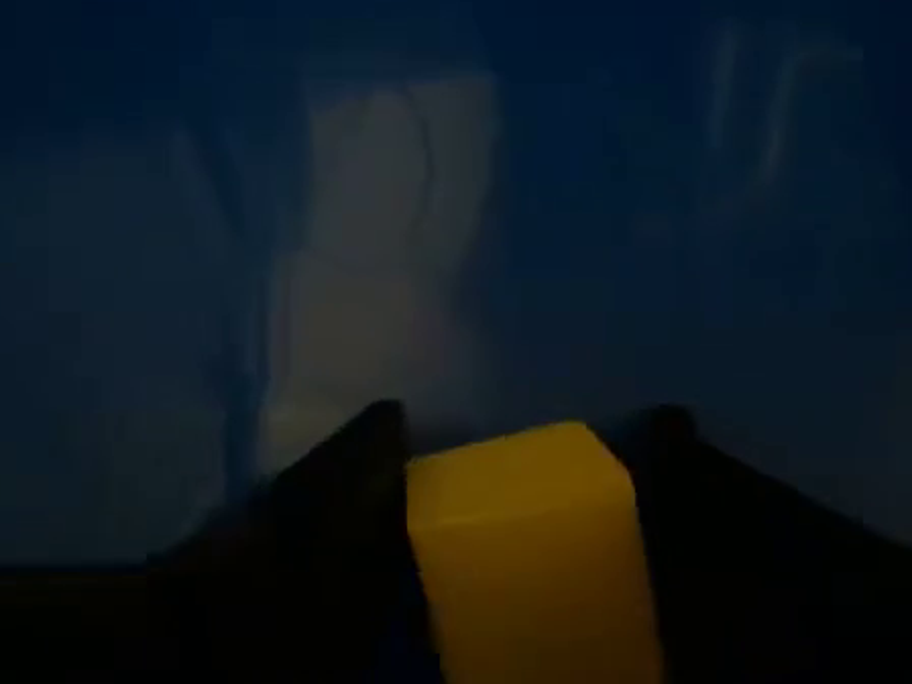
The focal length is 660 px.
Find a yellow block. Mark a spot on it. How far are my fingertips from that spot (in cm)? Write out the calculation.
Where the fingertips would meet: at (511, 434), depth ~ 10.9 cm
Yellow block: at (524, 516), depth ~ 8.8 cm
Ahead = object depth - fingertip depth = 8.8 - 10.9 = -2.1 cm
Right of the fingertips ~ 0.0 cm
Down from the fingertips ~ 0.7 cm
Distance = sqrt(ahead**2 + right**2 + down**2) = sqrt((-2.1)**2 + 0.0**2 + 0.7**2) = 2.2 cm
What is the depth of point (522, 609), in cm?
8.9
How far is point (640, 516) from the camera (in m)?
0.094
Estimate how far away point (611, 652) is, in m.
0.089
